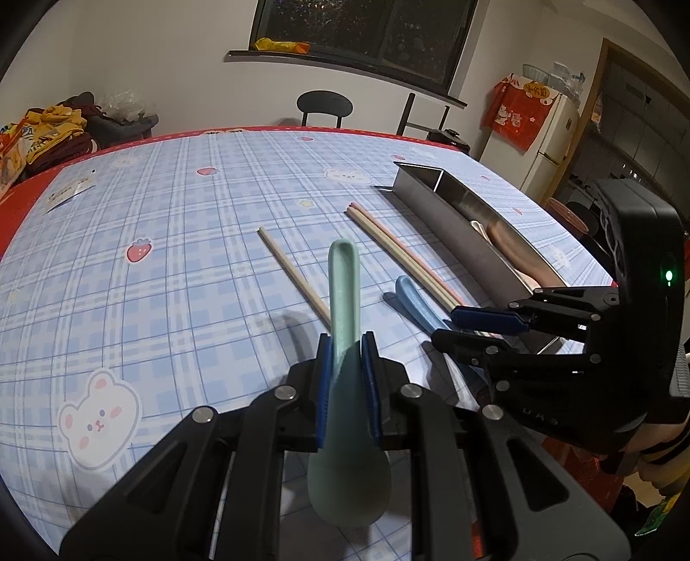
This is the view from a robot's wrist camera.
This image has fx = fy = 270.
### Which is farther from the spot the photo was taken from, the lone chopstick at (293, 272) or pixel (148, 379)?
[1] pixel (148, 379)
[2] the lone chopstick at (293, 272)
[2] the lone chopstick at (293, 272)

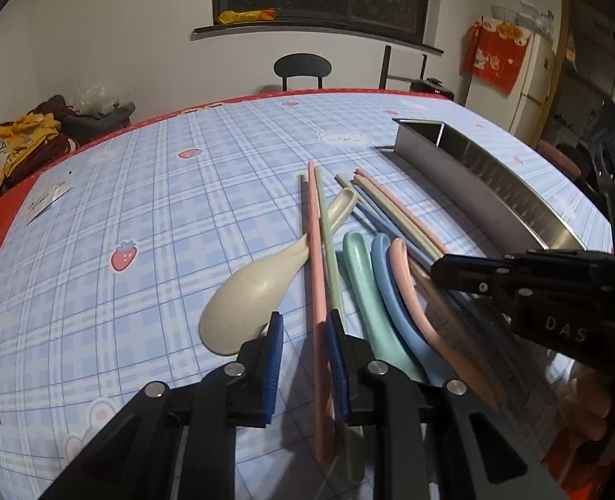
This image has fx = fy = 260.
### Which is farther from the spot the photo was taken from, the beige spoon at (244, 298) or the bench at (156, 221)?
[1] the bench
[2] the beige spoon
[1] the bench

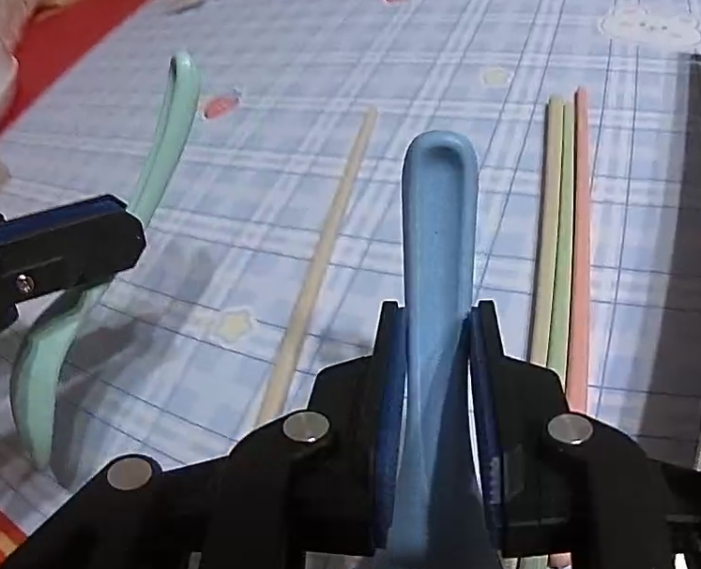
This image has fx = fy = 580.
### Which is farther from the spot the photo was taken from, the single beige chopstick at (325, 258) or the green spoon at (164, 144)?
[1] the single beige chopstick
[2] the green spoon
[1] the single beige chopstick

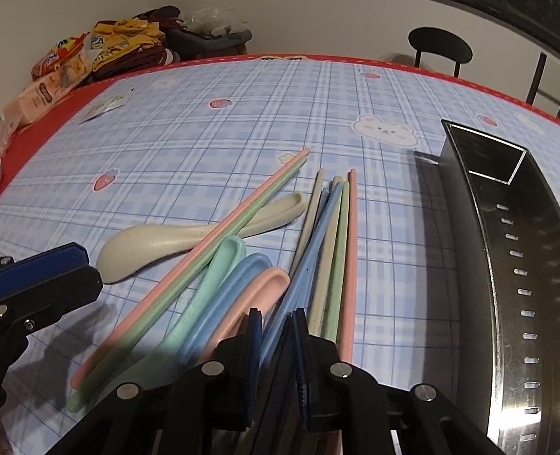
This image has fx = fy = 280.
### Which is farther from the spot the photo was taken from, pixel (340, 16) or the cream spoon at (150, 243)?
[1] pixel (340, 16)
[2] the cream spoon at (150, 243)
[1] pixel (340, 16)

